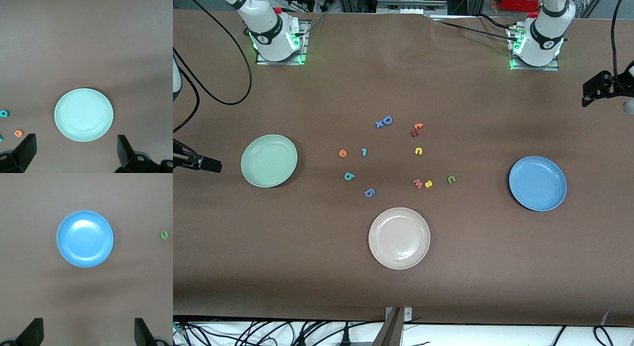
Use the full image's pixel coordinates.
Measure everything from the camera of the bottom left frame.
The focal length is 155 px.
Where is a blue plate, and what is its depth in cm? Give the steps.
Position in the image: (85, 238)
Edges: (56, 238), (113, 238)
Size in pixels = 113 - 56 = 57 px
Physical size ≈ 20.0 cm
Distance from the camera = focal length * physical size / size in pixels = 155 * 20.0 / 57 = 54.4 cm
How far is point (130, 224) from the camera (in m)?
0.563
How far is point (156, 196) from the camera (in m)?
0.546
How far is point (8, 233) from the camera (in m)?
0.551
